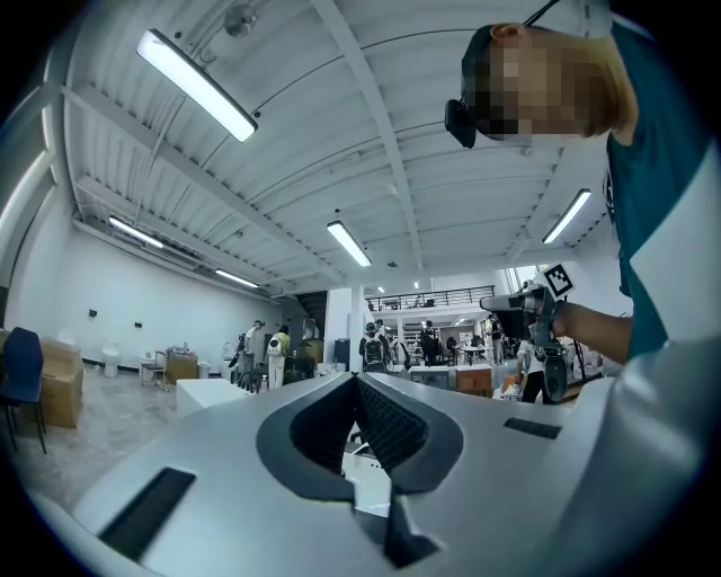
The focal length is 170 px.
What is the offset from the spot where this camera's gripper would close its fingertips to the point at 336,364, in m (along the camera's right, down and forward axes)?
(-0.500, 1.634, 3.426)

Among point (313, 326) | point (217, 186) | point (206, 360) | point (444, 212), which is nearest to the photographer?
point (217, 186)

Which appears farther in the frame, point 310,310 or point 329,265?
point 310,310

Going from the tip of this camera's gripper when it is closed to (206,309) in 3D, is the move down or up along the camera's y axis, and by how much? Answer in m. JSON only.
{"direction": "down", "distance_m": 0.534}

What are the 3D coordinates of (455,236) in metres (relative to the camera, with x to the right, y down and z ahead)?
(1.687, -0.906, 2.657)

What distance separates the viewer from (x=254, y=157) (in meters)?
1.340

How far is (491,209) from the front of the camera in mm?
1942

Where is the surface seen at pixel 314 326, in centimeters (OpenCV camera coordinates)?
(-147.6, 129.1, 555.7)

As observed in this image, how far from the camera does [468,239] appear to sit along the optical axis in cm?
272.2

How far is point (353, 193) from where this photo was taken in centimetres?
191.5

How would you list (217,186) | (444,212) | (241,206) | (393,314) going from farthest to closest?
1. (393,314)
2. (444,212)
3. (241,206)
4. (217,186)

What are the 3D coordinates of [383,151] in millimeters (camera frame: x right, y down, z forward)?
(243, -1333, 1387)

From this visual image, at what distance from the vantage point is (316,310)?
553.0 cm

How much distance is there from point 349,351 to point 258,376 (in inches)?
120.27

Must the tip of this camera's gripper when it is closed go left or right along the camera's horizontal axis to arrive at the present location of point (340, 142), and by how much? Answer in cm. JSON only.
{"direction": "left", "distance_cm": 17.5}

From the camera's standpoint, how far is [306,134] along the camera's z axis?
1198 millimetres

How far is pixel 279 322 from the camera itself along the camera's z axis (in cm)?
561.6

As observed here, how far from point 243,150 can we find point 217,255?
267.5 centimetres

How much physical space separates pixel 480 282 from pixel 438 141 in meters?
7.102

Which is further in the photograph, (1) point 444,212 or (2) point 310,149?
(1) point 444,212

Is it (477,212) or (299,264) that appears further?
(299,264)

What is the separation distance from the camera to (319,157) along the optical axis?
143.9 centimetres

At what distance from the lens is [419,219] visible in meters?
2.337

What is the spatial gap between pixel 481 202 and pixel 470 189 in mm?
332

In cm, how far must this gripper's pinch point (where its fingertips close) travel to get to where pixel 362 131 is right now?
180.7

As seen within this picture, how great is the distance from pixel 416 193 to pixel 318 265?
234.6cm

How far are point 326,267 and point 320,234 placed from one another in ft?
3.590
